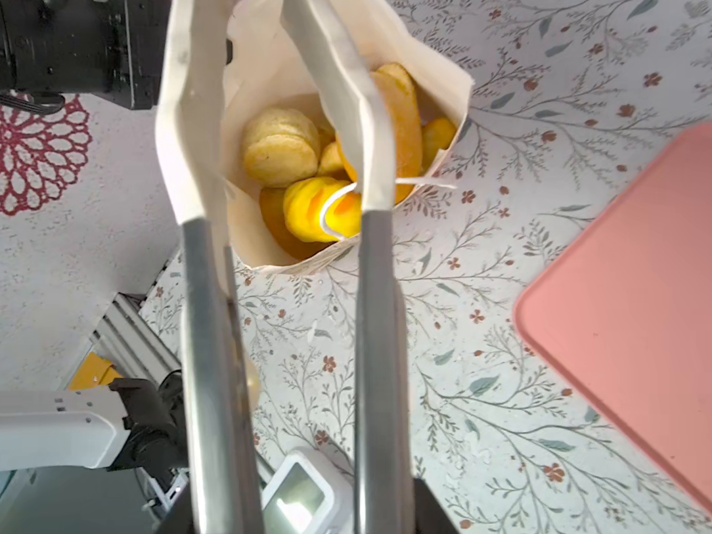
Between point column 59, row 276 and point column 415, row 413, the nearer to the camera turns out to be point column 415, row 413.
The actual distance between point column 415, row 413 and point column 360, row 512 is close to 17 inches.
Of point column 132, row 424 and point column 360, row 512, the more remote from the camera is point column 132, row 424.
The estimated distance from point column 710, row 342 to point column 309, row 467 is 15 inches.
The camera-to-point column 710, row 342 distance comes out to 16 inches.
